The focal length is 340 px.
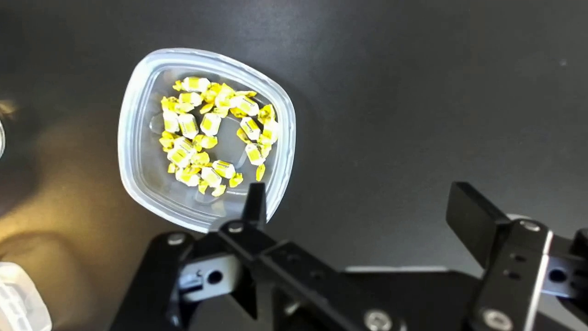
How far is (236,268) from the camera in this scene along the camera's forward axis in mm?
116

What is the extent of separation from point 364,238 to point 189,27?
0.29 m

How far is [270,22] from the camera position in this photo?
33.7 centimetres

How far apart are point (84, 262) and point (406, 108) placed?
1.519ft

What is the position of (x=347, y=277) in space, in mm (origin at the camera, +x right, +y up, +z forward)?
(14, -29, 88)

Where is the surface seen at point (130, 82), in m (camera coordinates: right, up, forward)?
(-0.155, 0.079, 0.317)

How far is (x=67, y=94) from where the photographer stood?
0.40m

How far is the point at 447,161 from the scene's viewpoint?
1.104 feet

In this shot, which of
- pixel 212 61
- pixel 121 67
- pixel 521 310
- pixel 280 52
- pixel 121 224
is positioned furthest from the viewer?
pixel 121 224

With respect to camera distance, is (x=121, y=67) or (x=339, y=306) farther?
(x=121, y=67)

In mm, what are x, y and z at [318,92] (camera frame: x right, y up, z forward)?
(23, 76, 345)

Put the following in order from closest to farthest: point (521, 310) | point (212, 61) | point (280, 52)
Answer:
1. point (521, 310)
2. point (212, 61)
3. point (280, 52)

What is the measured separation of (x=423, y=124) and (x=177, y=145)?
259 millimetres

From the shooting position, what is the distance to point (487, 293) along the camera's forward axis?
0.08 meters

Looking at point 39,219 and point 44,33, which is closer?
point 44,33

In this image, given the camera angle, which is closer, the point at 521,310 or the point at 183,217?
the point at 521,310

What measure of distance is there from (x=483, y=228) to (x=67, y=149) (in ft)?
1.53

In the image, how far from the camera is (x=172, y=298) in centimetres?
8.4

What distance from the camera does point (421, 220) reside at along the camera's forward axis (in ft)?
1.17

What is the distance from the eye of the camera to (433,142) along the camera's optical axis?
1.098 ft

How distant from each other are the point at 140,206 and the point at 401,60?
347mm

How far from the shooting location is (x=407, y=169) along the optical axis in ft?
1.14

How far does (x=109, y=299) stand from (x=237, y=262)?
1.508 ft
